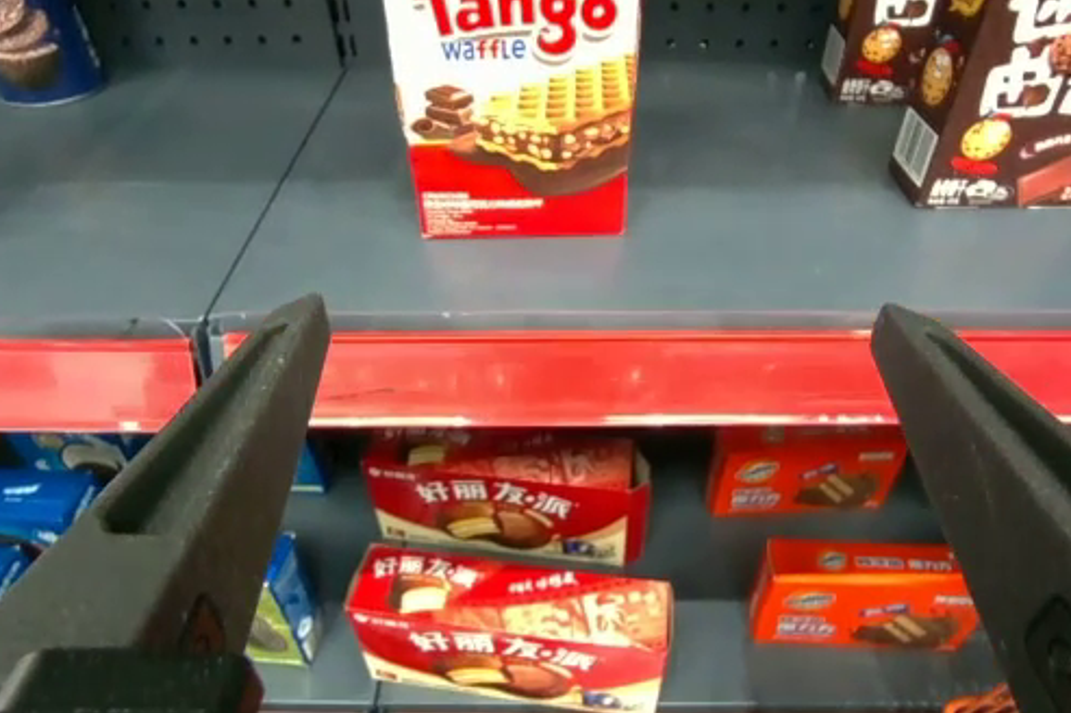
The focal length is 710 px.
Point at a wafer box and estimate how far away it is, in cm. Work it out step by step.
Pixel: (511, 20)
Edge pixels: (396, 94), (633, 94)
Apparent span = 633 − 396 = 237 px
True span ≈ 9.0 cm
Distance = focal length × true span / apparent span = 710 × 9.0 / 237 = 27.0 cm
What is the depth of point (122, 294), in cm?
27.9
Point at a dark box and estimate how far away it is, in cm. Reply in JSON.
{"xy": [1063, 24], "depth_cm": 26.9}
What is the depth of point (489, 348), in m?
0.264
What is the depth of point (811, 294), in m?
0.280
